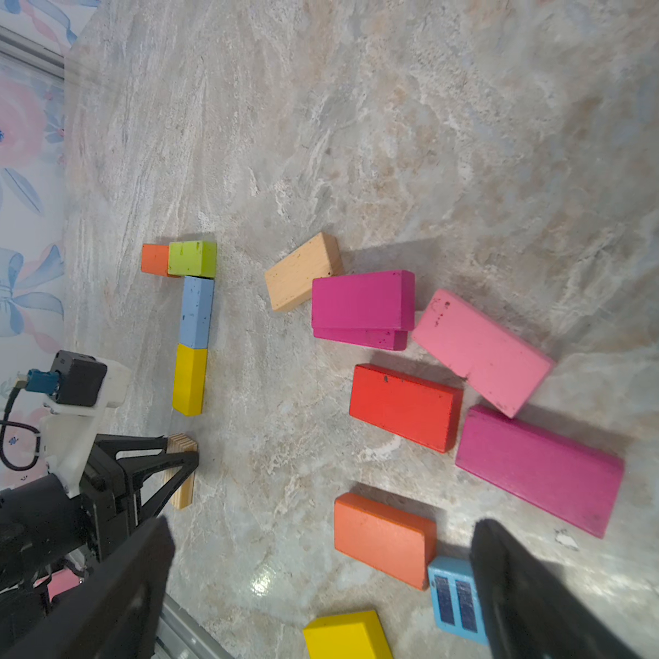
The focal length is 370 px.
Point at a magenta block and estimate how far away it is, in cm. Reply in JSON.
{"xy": [565, 476], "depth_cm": 15.3}
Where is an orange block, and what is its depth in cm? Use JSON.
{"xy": [389, 539], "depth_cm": 20.6}
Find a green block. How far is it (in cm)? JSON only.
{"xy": [191, 257], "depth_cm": 34.0}
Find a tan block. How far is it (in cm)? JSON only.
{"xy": [316, 262], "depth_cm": 24.3}
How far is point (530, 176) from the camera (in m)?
0.175
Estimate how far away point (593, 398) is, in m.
0.159
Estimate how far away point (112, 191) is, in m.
0.497
